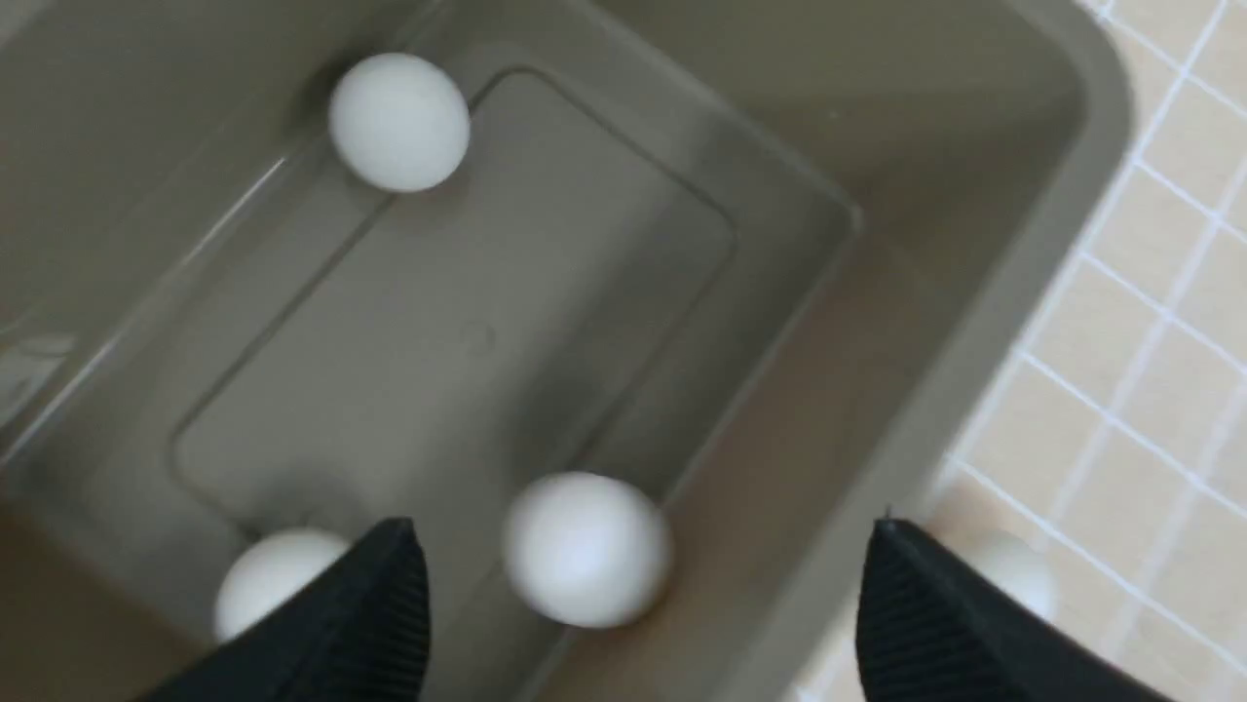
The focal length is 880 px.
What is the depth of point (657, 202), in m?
0.299
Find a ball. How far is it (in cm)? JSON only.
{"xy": [400, 123], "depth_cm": 25.5}
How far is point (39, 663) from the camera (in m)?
0.202
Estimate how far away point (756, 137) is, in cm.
30.9
